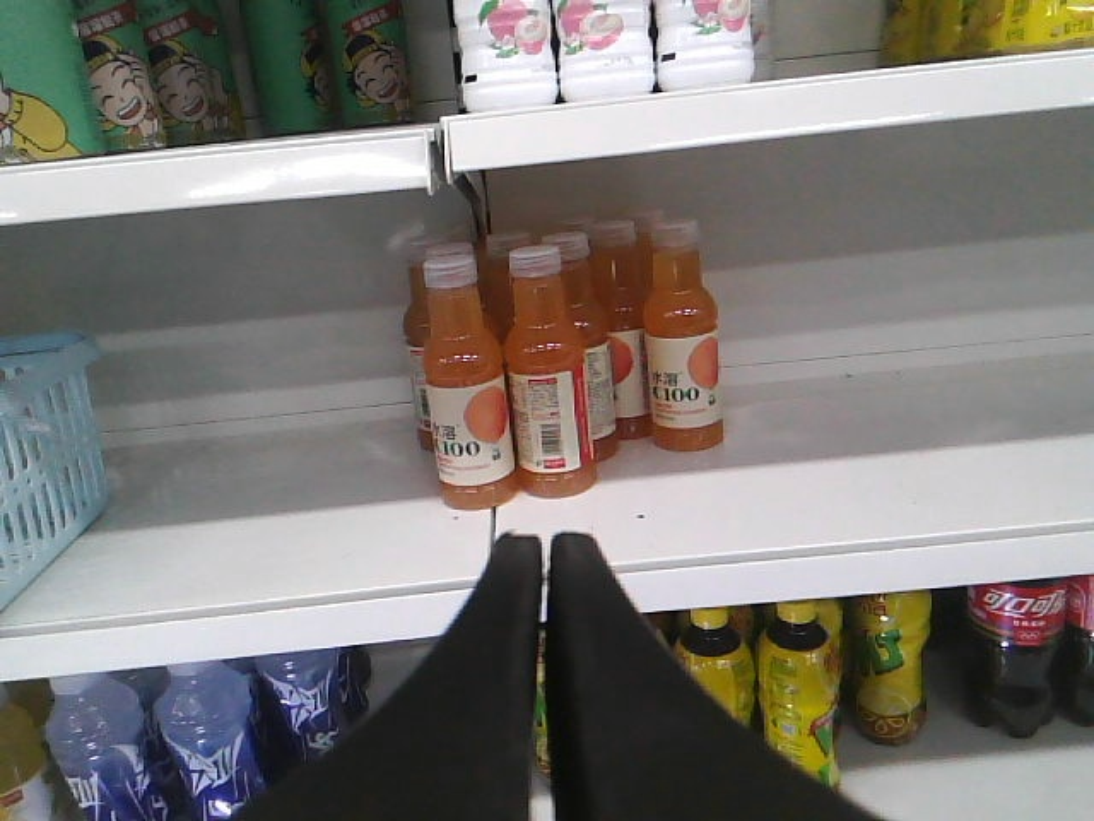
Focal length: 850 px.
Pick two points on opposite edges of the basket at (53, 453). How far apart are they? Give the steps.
Physical size ≈ 19.0 cm
Endpoints: (53, 334), (53, 558)
Apparent size = 558 − 334 = 224 px
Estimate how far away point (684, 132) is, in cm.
47.1
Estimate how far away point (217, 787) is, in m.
0.694
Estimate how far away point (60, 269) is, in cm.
84.0
